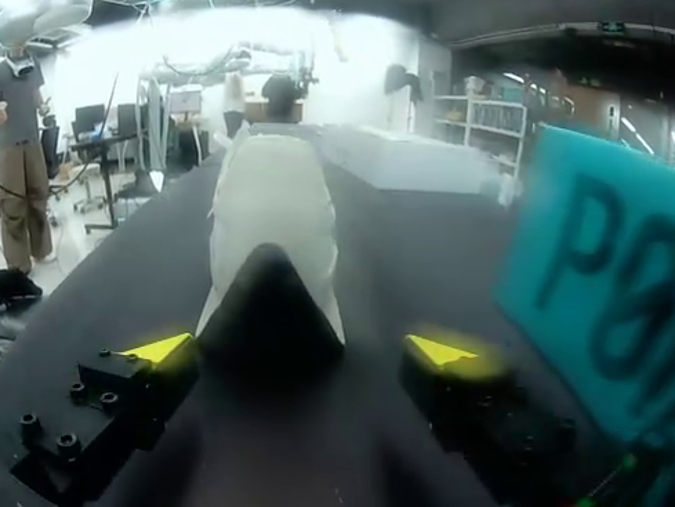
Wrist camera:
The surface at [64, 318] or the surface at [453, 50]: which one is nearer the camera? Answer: The surface at [64, 318].
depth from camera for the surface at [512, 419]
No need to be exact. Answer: 6 centimeters.
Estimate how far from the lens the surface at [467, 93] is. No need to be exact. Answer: 350 centimeters.
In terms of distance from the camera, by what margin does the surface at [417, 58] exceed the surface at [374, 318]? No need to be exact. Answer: 378 centimeters.
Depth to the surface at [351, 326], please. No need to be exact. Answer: 20 centimeters.
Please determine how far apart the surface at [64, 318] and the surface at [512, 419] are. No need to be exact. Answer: 26 centimeters.
